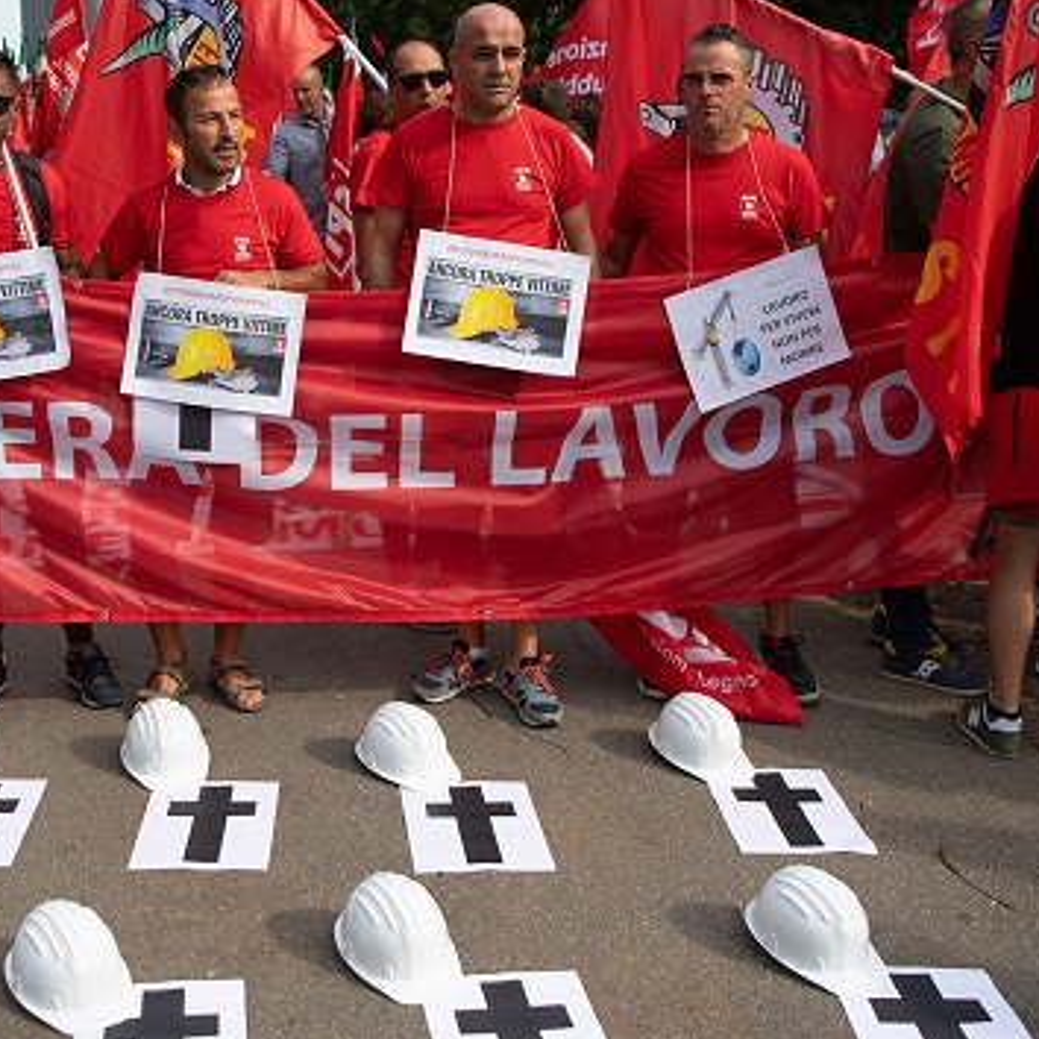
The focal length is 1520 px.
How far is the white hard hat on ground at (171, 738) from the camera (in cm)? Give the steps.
Endpoints: (165, 697), (165, 791)
Actual span: about 28.7 cm
Span in pixels = 791 - 697 = 94 px
Distance = focal length * actual span / span in pixels = 1520 * 28.7 / 94 = 464.1 cm
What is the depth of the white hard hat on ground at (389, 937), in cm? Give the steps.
Endpoints: (365, 878), (427, 1003)
Actual span: about 32.7 cm
Span in pixels = sqrt((427 - 365)^2 + (1003 - 878)^2) = 140 px
Distance = focal length * actual span / span in pixels = 1520 * 32.7 / 140 = 355.0 cm
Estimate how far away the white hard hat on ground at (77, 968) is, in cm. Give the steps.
Endpoints: (68, 900), (68, 1036)
Actual span: about 30.9 cm
Span in pixels = 1036 - 900 = 136 px
Distance = focal length * actual span / span in pixels = 1520 * 30.9 / 136 = 345.4 cm
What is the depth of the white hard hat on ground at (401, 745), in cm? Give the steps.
Endpoints: (355, 752), (451, 753)
Actual span: about 29.4 cm
Span in pixels = sqrt((451 - 355)^2 + (753 - 752)^2) = 96 px
Distance = focal length * actual span / span in pixels = 1520 * 29.4 / 96 = 465.5 cm
